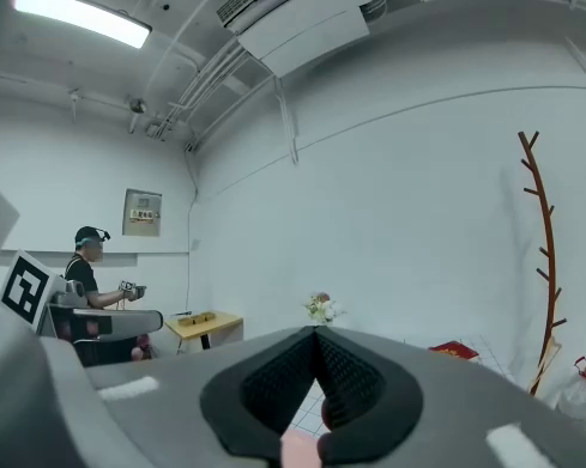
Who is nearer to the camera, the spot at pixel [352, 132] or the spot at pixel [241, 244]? spot at pixel [352, 132]
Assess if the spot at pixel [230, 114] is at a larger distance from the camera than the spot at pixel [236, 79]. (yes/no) Yes
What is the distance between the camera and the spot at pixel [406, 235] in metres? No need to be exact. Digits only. 0.9
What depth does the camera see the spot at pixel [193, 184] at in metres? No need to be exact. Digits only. 2.5
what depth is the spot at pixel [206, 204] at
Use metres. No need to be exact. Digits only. 2.2
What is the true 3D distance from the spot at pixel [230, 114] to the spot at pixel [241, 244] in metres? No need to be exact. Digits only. 1.6
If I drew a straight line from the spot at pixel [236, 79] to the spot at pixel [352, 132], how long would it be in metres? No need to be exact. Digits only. 1.5
